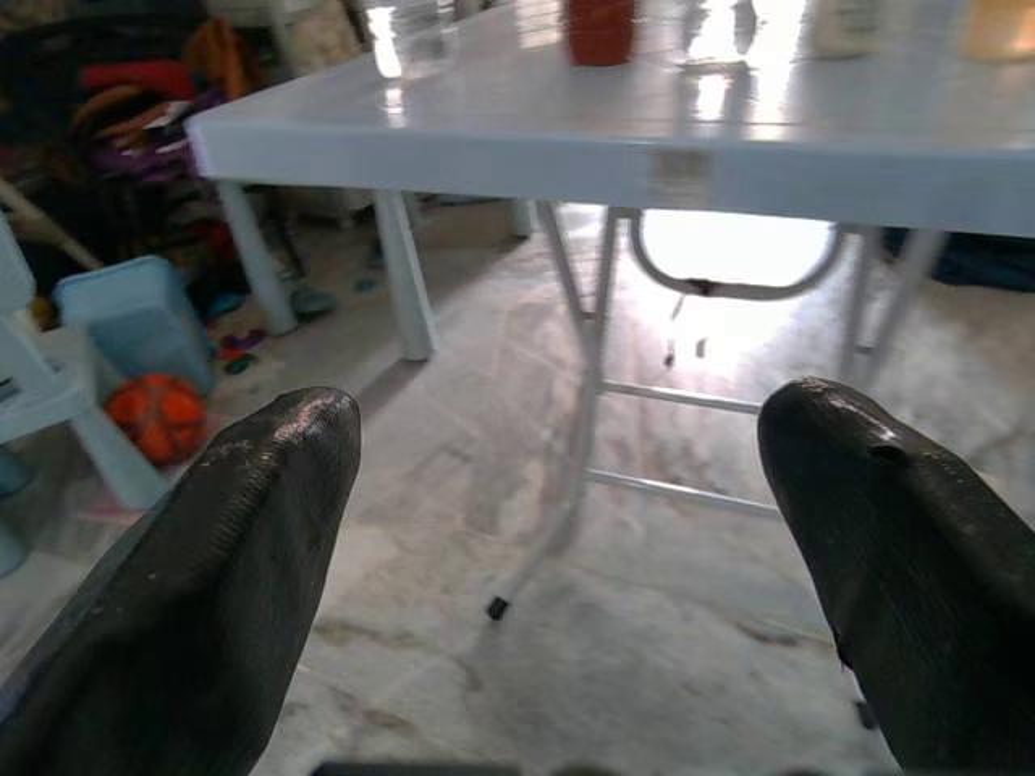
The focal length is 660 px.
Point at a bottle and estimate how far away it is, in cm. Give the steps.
Pixel: (599, 28)
Edge pixels: (566, 33), (633, 33)
Apparent size = 633 - 566 = 67 px
True size: about 5.2 cm
Distance = focal length * true size / apparent size = 660 * 5.2 / 67 = 51.2 cm
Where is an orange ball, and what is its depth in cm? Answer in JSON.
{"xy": [156, 414], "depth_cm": 123.8}
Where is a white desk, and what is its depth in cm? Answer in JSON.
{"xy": [647, 152], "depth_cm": 37.1}
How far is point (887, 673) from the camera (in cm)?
7.3
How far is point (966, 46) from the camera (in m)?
0.43
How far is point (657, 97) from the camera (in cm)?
42.9
